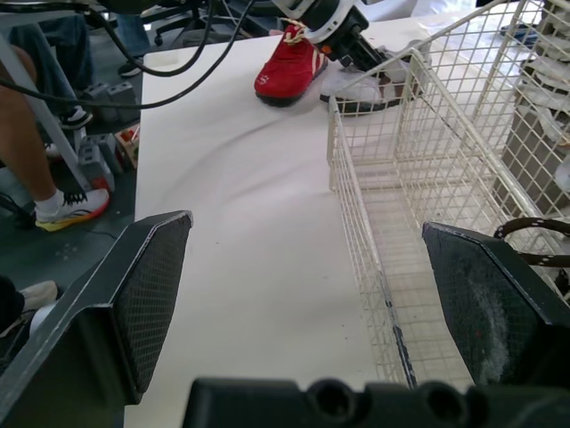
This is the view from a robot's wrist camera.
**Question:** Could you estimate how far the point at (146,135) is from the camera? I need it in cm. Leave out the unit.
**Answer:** 43.9

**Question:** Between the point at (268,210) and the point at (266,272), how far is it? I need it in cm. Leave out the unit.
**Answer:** 6.9

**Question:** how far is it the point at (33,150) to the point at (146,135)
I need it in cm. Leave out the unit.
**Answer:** 89.0

